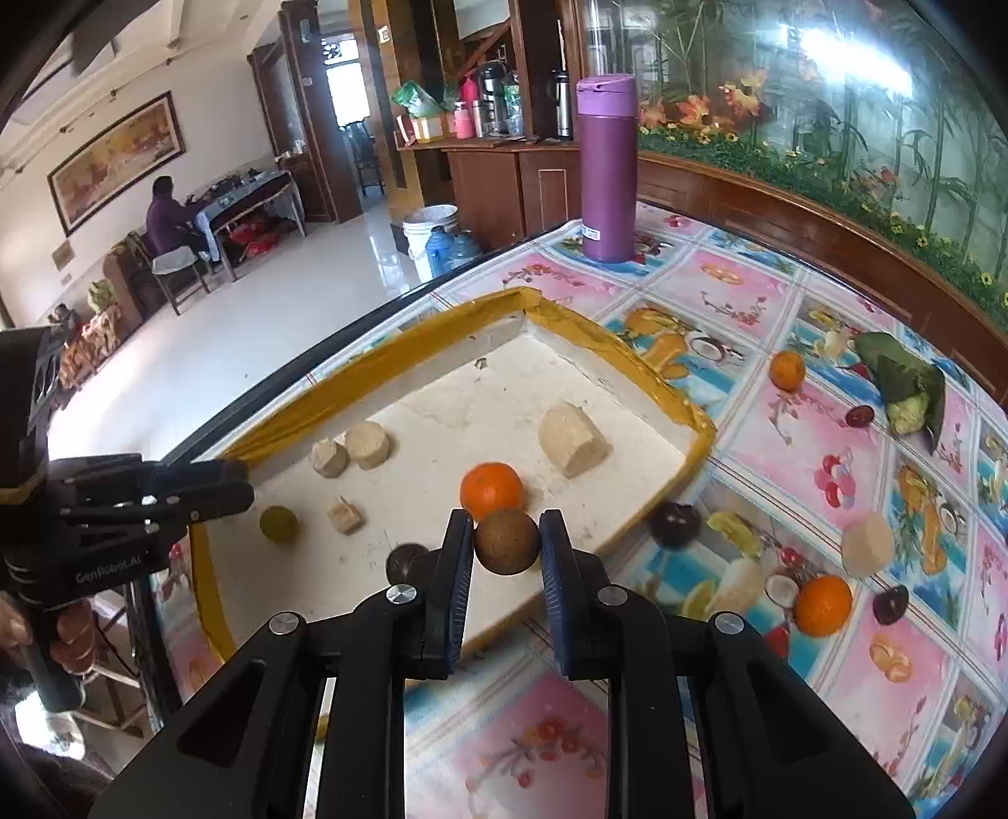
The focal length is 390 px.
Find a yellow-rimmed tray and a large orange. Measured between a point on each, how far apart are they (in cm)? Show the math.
Yellow-rimmed tray: at (460, 390), depth ~ 28.2 cm
Large orange: at (491, 487), depth ~ 19.6 cm
Difference across the image ~ 6.1 cm
Depth difference = 28.2 - 19.6 = 8.6 cm
Total distance = sqrt(difference across the image**2 + depth difference**2) = sqrt(6.1**2 + 8.6**2) = 10.5 cm
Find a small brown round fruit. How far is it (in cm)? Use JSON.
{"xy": [505, 535], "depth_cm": 10.9}
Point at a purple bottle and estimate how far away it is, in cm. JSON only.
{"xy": [607, 101], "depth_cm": 26.7}
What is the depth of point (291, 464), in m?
0.251
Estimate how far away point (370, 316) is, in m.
0.367
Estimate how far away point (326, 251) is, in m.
2.656
